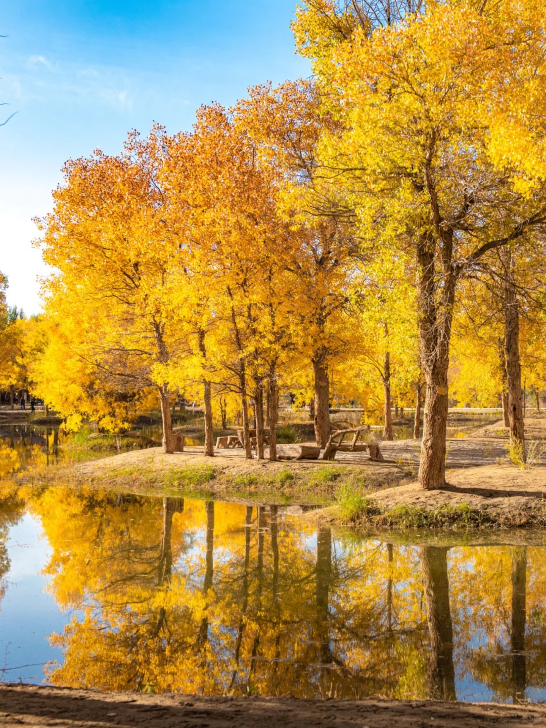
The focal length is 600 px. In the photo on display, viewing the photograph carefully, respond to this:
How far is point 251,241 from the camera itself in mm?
15711

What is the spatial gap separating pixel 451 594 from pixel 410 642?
1731 mm

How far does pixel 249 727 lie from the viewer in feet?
12.9

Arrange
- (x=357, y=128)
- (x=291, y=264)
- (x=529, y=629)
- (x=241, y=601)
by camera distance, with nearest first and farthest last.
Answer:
(x=529, y=629) → (x=241, y=601) → (x=357, y=128) → (x=291, y=264)

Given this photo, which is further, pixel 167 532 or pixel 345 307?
pixel 345 307

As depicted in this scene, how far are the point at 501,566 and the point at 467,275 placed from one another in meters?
5.83

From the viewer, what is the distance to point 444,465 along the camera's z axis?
498 inches

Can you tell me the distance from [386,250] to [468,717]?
355 inches

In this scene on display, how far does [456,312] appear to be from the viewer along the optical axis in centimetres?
1270

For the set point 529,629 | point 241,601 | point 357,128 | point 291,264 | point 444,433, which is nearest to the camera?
point 529,629

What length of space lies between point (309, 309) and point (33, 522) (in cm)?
857

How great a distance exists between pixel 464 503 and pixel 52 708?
9.18 meters

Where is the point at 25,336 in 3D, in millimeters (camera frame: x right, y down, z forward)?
(-25390, -2847, 61469)

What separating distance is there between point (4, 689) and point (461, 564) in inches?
260

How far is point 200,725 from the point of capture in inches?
158

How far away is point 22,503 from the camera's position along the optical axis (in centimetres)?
1572

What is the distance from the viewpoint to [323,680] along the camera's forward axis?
17.7 ft

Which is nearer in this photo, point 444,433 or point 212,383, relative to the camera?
point 444,433

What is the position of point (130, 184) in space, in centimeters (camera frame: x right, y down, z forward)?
(-480, -602, 2019)

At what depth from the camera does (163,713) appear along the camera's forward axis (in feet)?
13.9

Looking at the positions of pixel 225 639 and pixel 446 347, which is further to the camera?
pixel 446 347

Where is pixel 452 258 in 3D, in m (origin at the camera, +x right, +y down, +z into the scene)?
(3.69, -2.18, 12.36)

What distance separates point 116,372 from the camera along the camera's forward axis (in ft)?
71.6
